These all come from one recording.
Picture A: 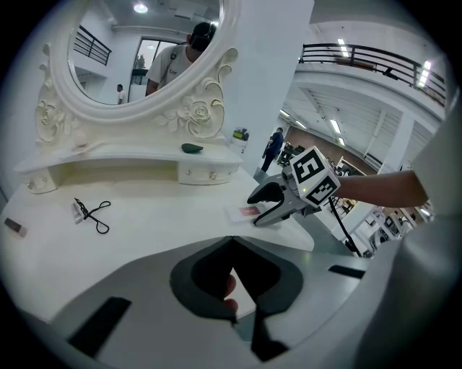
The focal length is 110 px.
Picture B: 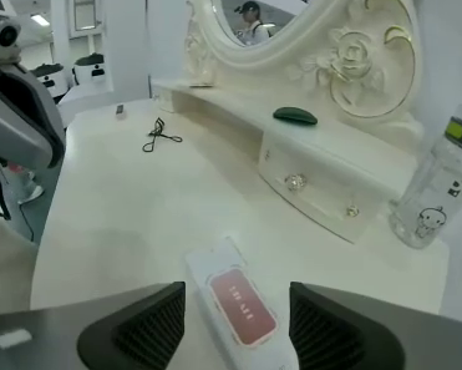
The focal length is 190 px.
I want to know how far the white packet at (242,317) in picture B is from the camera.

12.3 cm

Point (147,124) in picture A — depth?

23.9 cm

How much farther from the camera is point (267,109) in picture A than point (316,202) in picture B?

22.3 cm

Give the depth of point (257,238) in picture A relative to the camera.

21.3 cm

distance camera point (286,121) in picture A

398.8 cm

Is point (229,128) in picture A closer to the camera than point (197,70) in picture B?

yes

